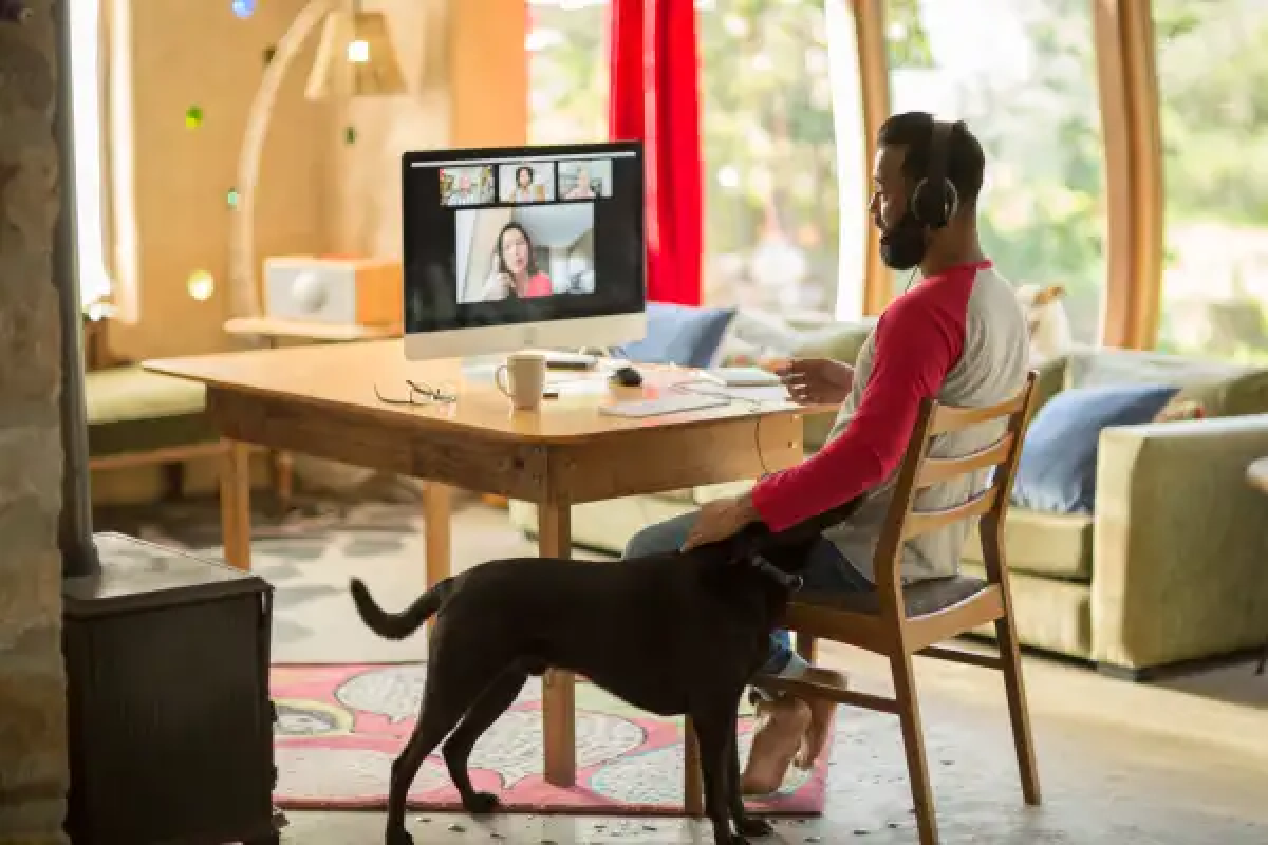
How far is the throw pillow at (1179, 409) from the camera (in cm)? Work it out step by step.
Edge pixels: (1153, 419), (1206, 414)
True span ≈ 13.6 cm
Apparent span = sqrt((1206 - 1153)^2 + (419 - 414)^2) = 53 px
Focal length ≈ 2140 px
Distance = focal length * true span / apparent span = 2140 * 13.6 / 53 = 549.1 cm
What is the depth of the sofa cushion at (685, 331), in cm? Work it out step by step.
Edge pixels: (620, 351), (736, 310)
True span ≈ 36.5 cm
Apparent span = sqrt((736 - 620)^2 + (351 - 310)^2) = 123 px
Distance = focal length * true span / apparent span = 2140 * 36.5 / 123 = 635.0 cm
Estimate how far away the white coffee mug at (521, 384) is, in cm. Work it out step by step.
Edge pixels: (521, 352), (521, 409)
True span ≈ 11.9 cm
Apparent span = 409 - 352 = 57 px
Distance = focal length * true span / apparent span = 2140 * 11.9 / 57 = 446.8 cm
